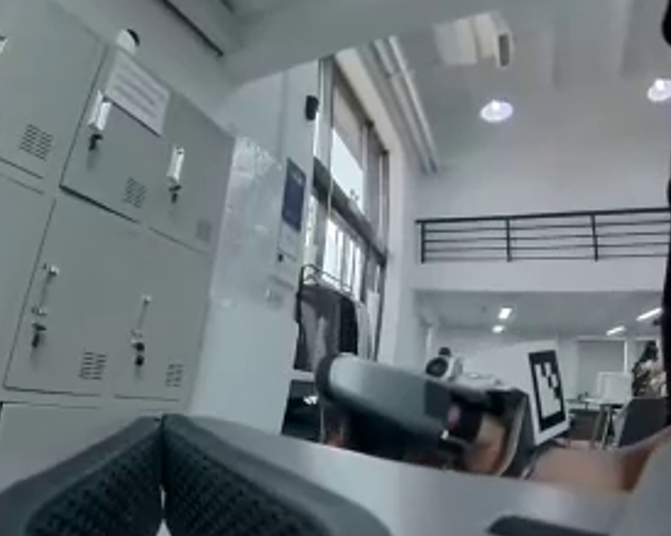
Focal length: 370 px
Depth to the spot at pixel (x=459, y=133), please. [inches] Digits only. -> 279
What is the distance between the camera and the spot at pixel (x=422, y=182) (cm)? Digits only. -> 749
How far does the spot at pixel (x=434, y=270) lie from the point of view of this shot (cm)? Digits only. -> 723
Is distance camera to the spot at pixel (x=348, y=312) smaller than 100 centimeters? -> no
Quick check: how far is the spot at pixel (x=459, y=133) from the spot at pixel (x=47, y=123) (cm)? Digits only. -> 744
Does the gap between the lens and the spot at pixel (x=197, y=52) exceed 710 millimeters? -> yes
